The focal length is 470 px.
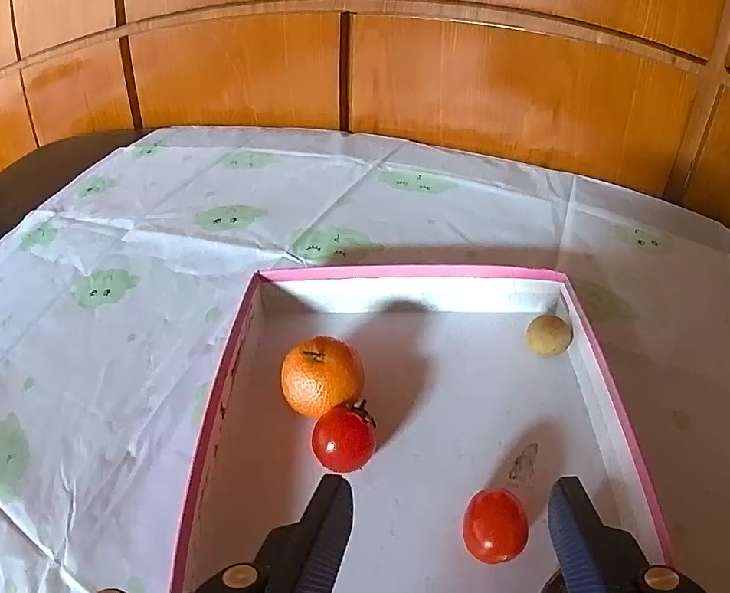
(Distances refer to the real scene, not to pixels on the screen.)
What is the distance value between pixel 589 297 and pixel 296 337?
19.1 cm

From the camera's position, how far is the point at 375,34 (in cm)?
45.2

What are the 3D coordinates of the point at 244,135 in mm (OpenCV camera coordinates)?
(-149, -195, 533)

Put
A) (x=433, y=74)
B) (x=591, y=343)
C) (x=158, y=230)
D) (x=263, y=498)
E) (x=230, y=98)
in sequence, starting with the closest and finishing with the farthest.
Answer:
(x=263, y=498), (x=591, y=343), (x=158, y=230), (x=433, y=74), (x=230, y=98)

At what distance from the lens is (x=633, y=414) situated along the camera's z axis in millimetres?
217

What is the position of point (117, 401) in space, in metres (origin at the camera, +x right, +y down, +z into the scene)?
(-0.145, 0.054, 0.241)

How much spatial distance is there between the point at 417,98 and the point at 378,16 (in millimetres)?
103

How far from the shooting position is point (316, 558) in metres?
0.09

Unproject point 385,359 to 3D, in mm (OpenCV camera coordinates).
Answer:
(11, 34, 250)

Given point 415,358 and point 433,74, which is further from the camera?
point 433,74

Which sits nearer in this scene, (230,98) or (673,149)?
(673,149)

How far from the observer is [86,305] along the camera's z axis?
1.023 ft

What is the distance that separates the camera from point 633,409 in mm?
220

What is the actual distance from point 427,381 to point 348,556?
0.10 metres

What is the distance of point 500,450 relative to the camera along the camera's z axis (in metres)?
0.20

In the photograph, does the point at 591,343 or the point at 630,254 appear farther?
the point at 630,254

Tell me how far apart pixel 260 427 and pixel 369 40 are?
0.42 metres

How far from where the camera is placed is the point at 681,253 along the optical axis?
1.104ft

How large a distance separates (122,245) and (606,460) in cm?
38.9

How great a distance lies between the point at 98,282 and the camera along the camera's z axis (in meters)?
0.33

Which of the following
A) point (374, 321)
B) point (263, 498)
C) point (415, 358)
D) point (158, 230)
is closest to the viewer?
point (263, 498)

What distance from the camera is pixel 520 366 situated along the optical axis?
0.791ft

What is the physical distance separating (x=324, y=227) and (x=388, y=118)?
0.22m
